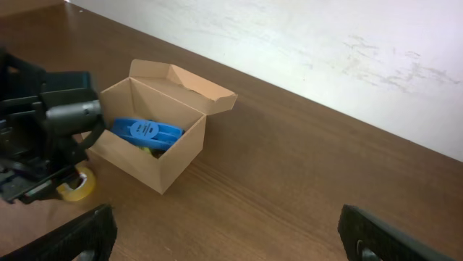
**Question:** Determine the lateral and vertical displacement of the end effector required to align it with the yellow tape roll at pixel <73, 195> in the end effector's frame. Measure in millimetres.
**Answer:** The sideways and vertical offset from the gripper's axis to the yellow tape roll at pixel <73, 195> is 258 millimetres left and 186 millimetres down.

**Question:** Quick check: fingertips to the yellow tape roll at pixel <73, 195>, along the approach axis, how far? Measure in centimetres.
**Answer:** It's 22.9 centimetres.

